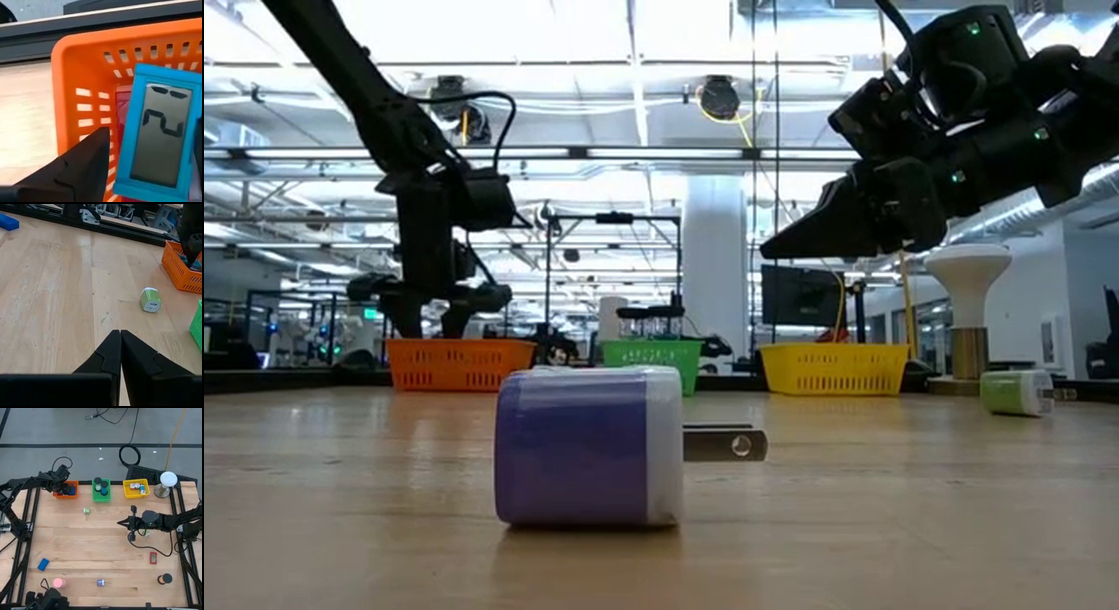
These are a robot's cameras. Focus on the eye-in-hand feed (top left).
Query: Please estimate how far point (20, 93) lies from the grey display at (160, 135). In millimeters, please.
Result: 101 millimeters
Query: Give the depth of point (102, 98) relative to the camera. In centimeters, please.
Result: 12.8 centimeters
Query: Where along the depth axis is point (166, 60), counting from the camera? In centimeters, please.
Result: 11.2 centimeters
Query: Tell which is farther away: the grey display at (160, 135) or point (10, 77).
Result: point (10, 77)
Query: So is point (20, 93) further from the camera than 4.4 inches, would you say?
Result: yes
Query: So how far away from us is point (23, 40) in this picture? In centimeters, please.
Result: 15.2 centimeters
